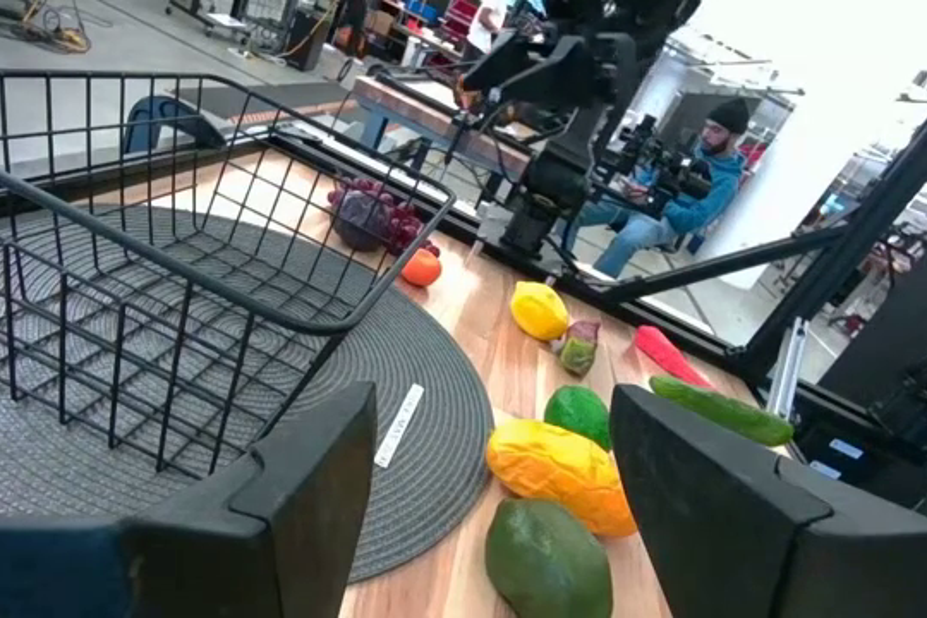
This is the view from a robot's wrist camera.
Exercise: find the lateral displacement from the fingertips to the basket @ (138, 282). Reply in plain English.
Centering the tool tip on the basket calls for a sideways translation of 22 cm to the left.
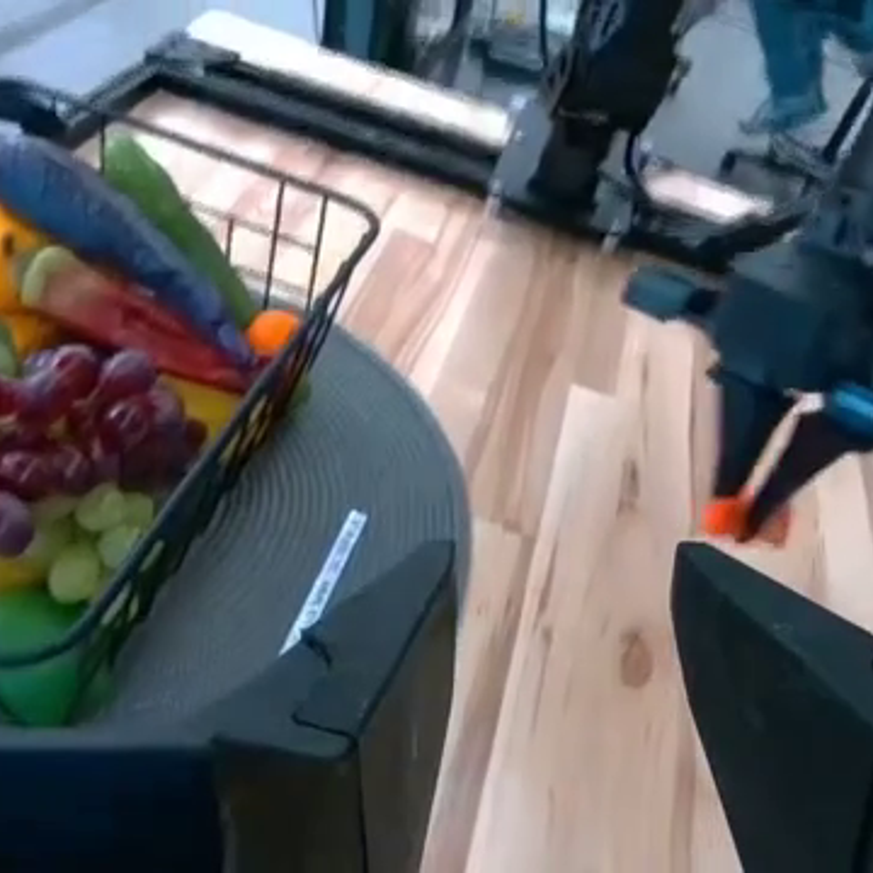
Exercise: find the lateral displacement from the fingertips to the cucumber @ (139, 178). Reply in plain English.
Centering the tool tip on the cucumber @ (139, 178) calls for a sideways translation of 20 cm to the left.
